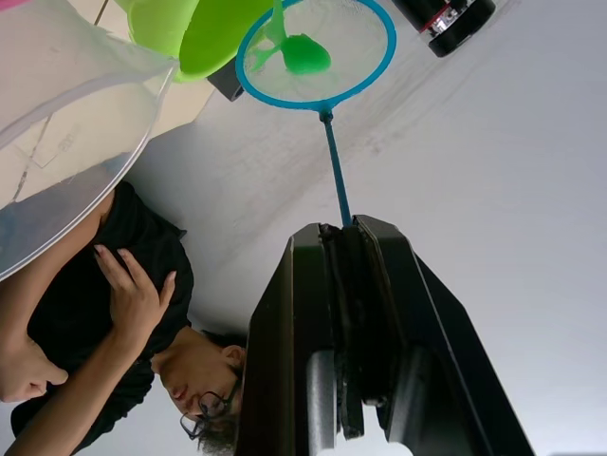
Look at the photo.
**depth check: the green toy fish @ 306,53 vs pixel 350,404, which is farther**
the green toy fish @ 306,53

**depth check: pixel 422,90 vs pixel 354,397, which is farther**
pixel 422,90

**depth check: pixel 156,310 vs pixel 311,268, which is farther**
pixel 156,310

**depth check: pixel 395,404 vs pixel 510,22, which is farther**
pixel 510,22

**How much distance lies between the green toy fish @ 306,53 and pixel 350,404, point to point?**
about 176 mm

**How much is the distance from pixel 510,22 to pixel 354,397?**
about 636 mm

